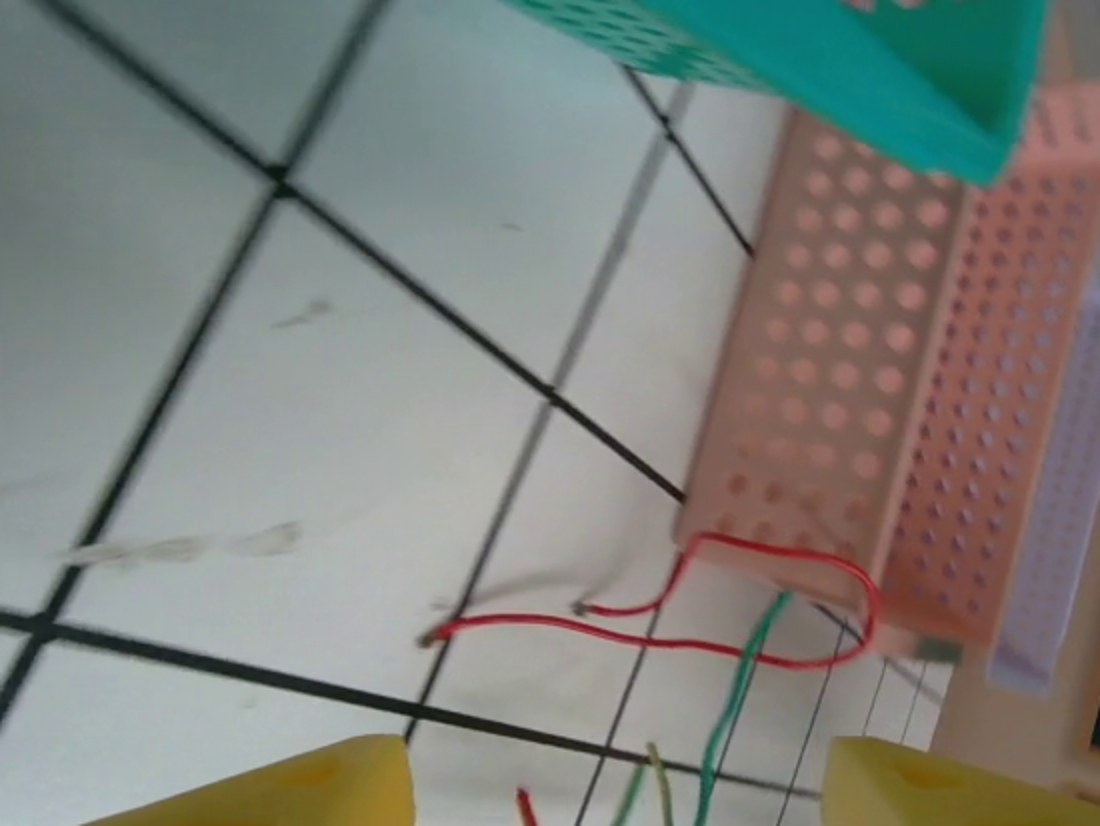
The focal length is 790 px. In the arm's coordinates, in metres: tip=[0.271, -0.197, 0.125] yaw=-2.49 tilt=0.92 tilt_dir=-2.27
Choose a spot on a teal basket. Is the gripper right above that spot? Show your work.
Teal basket: pixel (919, 111)
Where the gripper would land: (172, 553)
Error right in the picture ≈ 0.106 m
Error up in the picture ≈ 0.086 m
Picture right, in the arm's axes = (cos(yaw), sin(yaw)) = (cos(-2.49), sin(-2.49)) = (-0.795, -0.606)
Picture up, in the arm's axes = (-sin(yaw), cos(yaw)) = (0.606, -0.795)
Move = error right × picture right + error up × picture up = 0.106 × (-0.795, -0.606) + 0.086 × (0.606, -0.795) = (-0.032, -0.133) m
Goal = tip + move = (0.271, -0.197) + (-0.032, -0.133) = (0.239, -0.330) m
Distance to move = √((-0.032)² + (-0.133)²) = 0.137 m
Lined up (within 0.02 m)? 0.137 ≥ 0.02, so no
